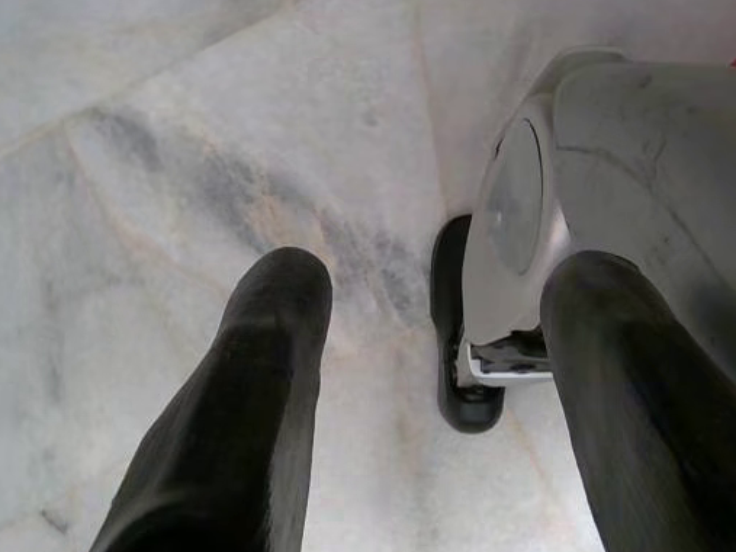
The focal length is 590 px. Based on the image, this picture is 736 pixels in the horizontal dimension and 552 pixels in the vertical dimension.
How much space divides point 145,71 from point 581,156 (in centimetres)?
52.3

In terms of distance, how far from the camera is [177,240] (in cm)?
58.9

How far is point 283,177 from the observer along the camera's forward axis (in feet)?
1.90

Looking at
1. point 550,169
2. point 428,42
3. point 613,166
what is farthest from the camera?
point 428,42

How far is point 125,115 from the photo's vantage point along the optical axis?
589mm

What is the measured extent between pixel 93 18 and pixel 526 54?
0.43 metres

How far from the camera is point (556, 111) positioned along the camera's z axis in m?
0.20

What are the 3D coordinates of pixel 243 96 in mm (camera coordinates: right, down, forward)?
(-122, -175, 580)

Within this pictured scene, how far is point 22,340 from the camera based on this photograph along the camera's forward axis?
0.60 metres

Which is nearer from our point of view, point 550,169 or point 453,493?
point 550,169

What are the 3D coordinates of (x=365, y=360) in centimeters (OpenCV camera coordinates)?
(-0.3, 8.4, 58.1)

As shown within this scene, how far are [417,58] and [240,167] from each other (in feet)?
0.66

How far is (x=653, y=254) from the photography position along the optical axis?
129mm

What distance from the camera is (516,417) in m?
0.57

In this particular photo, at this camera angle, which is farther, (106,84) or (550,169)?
(106,84)

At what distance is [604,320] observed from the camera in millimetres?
79

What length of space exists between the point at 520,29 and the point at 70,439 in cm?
59.8

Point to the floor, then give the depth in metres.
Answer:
(145, 135), 0.588 metres
